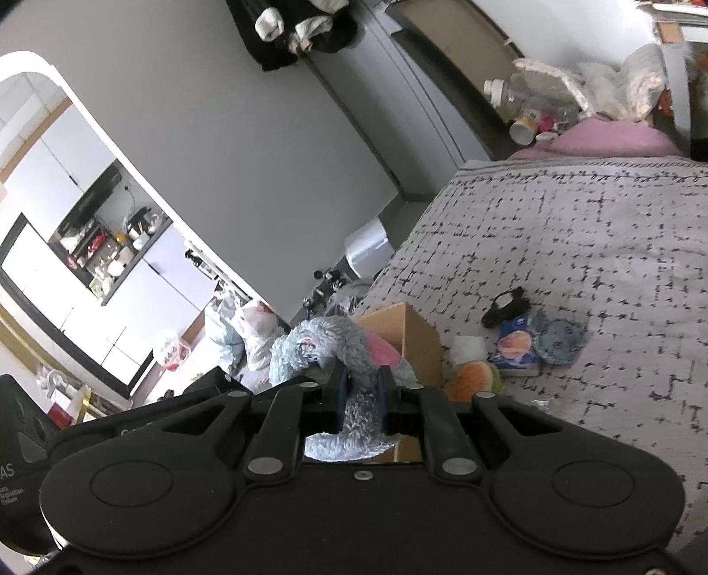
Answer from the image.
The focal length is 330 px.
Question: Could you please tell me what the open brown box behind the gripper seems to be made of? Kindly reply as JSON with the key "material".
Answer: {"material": "cardboard"}

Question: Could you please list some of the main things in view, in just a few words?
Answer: Gripper, bed, fluffy grey item, box, plastic bags, bottle, cabinets

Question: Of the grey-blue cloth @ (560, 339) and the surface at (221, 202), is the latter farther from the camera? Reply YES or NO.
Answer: YES.

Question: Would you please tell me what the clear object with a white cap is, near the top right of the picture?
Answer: A plastic bottle

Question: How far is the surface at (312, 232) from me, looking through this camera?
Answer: 1488 millimetres.

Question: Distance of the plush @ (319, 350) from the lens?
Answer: 156 millimetres.

